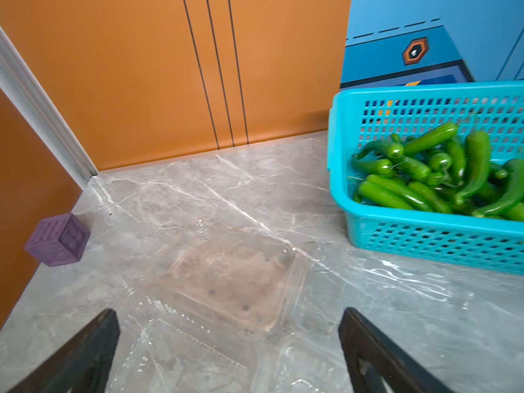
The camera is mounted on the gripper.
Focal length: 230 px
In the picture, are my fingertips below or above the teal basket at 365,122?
The fingertips appear below the teal basket at 365,122 in the picture.
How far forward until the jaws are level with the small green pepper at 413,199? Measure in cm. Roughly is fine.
Depth-wise, along the approach, the small green pepper at 413,199 lies in front of the fingers by 20 cm.
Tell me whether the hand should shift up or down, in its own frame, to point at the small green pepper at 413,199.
To aim directly at the small green pepper at 413,199, the end effector must shift, in its own frame, down.
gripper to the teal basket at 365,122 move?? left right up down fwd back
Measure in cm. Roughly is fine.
From the current fingertip position, the teal basket is reached by moving 23 cm to the right, 1 cm up and 34 cm forward.
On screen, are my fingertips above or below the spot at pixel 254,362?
The fingertips appear above the spot at pixel 254,362 in the photo.
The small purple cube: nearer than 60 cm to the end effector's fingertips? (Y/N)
Y
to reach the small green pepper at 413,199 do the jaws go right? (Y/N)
Y
